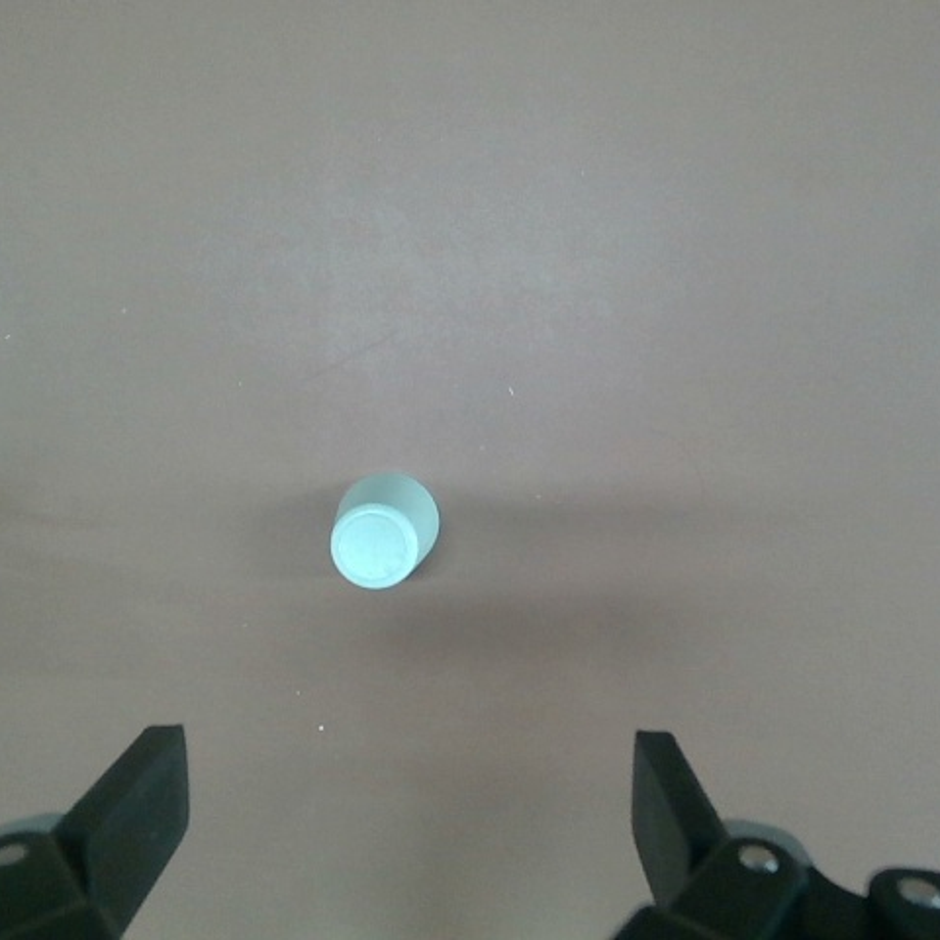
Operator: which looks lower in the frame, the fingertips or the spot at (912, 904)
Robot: The spot at (912, 904).
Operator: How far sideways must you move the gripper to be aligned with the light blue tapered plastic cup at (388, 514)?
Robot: Left by 3.7 cm.
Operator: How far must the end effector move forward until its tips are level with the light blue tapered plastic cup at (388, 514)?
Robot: 31.5 cm.
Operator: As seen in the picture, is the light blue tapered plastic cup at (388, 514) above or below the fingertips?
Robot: Above.
